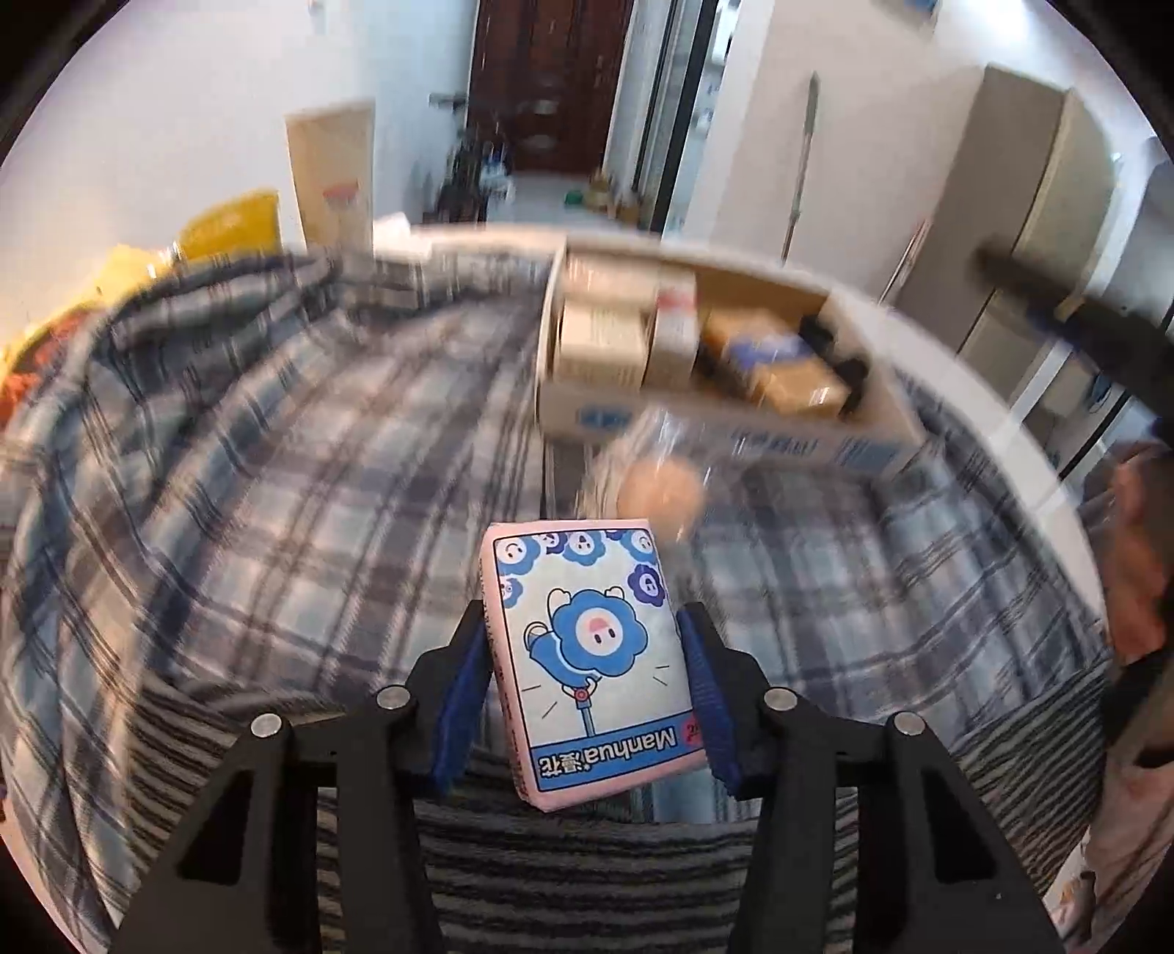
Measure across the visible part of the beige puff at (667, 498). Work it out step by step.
Physical size ≈ 3.4 cm
Endpoints: (624, 470), (697, 517)
Size in the image = √((697 - 624)² + (517 - 470)²) = 87 px
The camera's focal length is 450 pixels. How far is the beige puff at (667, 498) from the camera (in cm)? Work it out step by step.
Distance from the camera = focal length × physical size / size in the image = 450 × 3.4 / 87 = 17.6 cm
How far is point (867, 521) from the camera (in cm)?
23.4
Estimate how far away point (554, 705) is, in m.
0.09
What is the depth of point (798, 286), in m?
0.33
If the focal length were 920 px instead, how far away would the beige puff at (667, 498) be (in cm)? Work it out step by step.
Distance from the camera = focal length × physical size / size in the image = 920 × 3.4 / 87 = 36.0 cm
